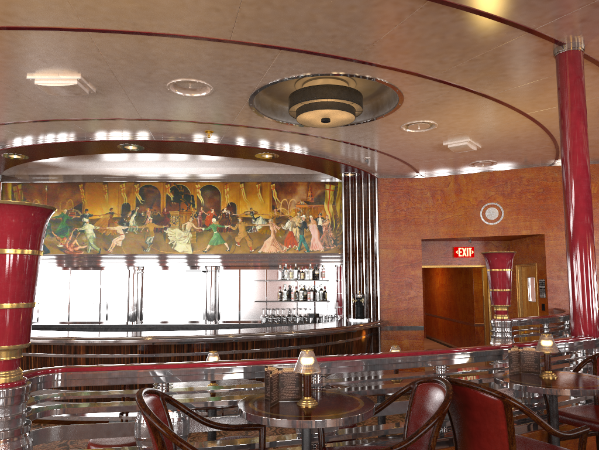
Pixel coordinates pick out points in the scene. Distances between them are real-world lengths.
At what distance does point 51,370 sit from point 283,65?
10.5ft

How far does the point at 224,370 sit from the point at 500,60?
11.8 feet

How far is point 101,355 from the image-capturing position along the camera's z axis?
6.39 metres

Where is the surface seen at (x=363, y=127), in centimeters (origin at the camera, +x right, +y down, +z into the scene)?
(80, -130, 646)

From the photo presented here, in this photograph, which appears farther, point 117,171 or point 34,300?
point 117,171

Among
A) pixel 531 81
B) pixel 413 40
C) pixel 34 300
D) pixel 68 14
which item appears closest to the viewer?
pixel 34 300

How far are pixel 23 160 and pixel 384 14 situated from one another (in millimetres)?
6324

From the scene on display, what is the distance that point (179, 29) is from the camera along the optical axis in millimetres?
3948

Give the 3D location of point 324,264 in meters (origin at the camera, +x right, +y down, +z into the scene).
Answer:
(0.46, 0.59, 9.45)

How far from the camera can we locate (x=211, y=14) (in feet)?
12.3

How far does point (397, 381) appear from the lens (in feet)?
12.5

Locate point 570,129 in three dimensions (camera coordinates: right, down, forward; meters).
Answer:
(2.18, -0.82, 4.16)

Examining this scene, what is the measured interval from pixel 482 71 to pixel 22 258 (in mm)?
4161

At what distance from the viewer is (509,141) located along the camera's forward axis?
714 centimetres

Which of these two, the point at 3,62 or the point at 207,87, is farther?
the point at 207,87

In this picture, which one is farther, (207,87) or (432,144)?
(432,144)

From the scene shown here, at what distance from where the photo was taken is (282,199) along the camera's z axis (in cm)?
958

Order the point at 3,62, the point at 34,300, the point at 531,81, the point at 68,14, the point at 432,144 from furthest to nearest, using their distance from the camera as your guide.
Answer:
the point at 432,144
the point at 531,81
the point at 3,62
the point at 68,14
the point at 34,300

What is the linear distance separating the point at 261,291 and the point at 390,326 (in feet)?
7.93

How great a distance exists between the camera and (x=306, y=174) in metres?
9.56

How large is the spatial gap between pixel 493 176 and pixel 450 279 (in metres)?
5.10

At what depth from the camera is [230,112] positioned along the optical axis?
5.87 m

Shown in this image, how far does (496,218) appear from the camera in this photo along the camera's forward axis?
343 inches
